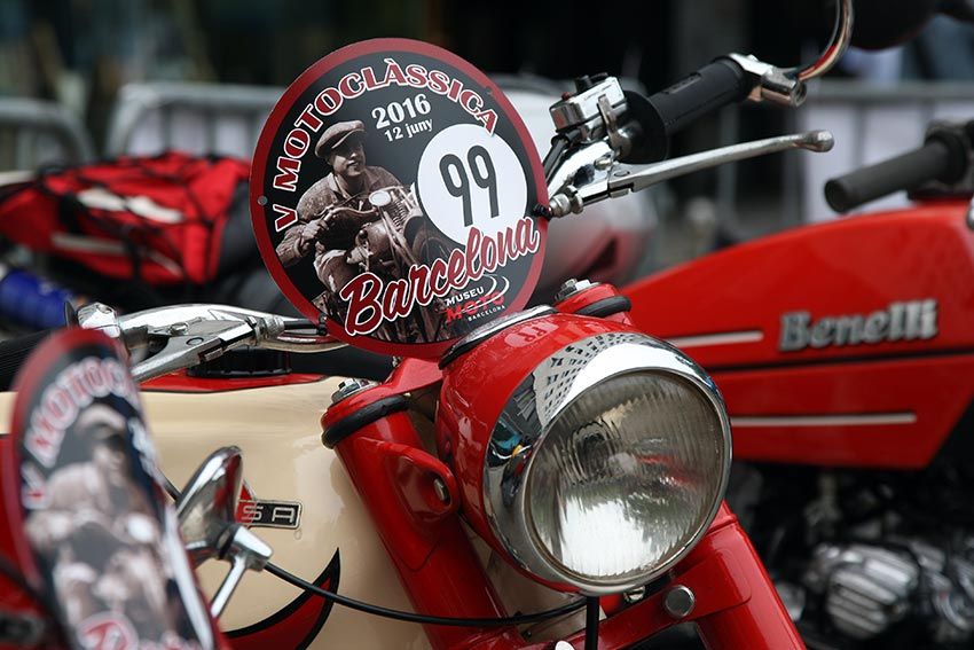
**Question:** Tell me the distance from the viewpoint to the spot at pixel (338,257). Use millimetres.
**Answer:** 1138 mm

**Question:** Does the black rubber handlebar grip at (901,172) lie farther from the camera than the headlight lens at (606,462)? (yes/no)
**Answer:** Yes

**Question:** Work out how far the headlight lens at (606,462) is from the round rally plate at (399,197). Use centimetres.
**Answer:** 21.0 cm

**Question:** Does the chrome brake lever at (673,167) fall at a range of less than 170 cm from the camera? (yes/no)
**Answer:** Yes

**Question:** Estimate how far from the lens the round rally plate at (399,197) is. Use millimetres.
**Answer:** 1147 mm

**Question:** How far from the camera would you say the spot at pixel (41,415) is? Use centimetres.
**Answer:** 85.3 cm

